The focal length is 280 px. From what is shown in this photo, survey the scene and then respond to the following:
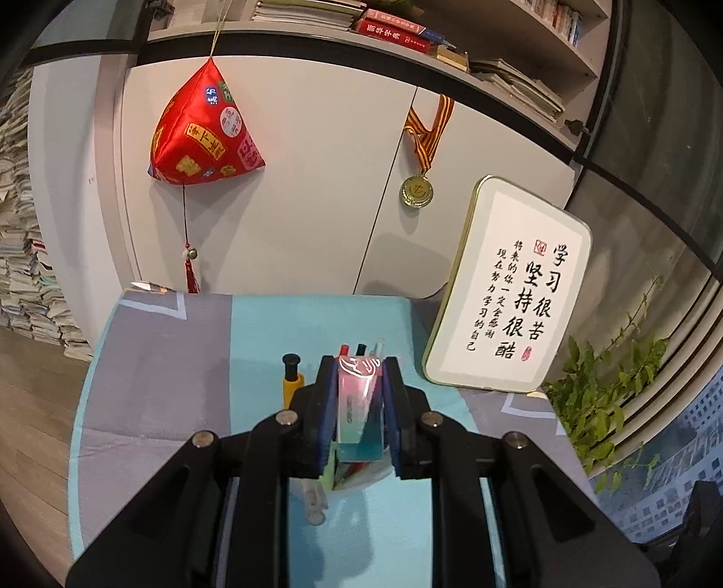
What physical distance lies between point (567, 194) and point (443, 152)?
0.440m

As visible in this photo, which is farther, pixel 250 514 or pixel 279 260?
pixel 279 260

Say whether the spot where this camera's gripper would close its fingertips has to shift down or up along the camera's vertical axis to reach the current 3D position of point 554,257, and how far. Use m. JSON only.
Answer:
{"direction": "up", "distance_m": 0.081}

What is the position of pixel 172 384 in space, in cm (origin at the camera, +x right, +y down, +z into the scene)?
(-18.9, 8.8, 21.8)

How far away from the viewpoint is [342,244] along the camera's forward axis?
567mm

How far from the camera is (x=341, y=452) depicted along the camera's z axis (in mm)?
105

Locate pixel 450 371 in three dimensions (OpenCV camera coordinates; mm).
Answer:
(102, 88, 304)

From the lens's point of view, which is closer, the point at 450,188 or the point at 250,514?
the point at 250,514

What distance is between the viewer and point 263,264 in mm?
555

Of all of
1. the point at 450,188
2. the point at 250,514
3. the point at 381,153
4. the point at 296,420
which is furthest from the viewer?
the point at 450,188

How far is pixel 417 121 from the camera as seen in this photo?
407mm

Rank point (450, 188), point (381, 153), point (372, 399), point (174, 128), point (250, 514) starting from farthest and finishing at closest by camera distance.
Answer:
point (450, 188) → point (381, 153) → point (174, 128) → point (372, 399) → point (250, 514)

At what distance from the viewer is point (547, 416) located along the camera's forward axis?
299 mm

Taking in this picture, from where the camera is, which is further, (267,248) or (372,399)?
(267,248)

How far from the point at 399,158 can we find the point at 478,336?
0.350m

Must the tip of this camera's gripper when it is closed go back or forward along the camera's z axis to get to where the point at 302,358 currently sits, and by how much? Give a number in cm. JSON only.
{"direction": "forward", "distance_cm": 16.2}

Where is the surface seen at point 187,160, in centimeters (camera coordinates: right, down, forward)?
(-21.2, -16.2, 25.7)

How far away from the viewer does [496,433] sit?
0.269 metres

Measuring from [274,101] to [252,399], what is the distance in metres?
0.426

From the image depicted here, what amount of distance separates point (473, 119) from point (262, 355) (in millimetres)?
541

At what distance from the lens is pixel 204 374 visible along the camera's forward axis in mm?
240

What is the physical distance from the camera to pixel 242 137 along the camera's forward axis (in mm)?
324

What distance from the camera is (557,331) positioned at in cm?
30.1

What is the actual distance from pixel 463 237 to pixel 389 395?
0.221m

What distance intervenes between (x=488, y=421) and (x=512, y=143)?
54.5 centimetres

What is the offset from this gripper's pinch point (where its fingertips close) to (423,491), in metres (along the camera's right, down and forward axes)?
(0.056, 0.148, 0.076)

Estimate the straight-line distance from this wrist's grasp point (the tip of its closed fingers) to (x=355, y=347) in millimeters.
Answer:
195
